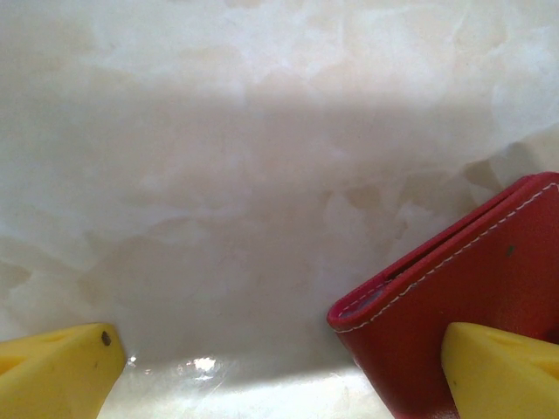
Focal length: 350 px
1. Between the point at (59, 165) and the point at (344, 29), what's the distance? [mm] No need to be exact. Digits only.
81
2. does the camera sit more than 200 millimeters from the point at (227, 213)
No.
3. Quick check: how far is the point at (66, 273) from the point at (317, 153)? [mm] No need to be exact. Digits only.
73
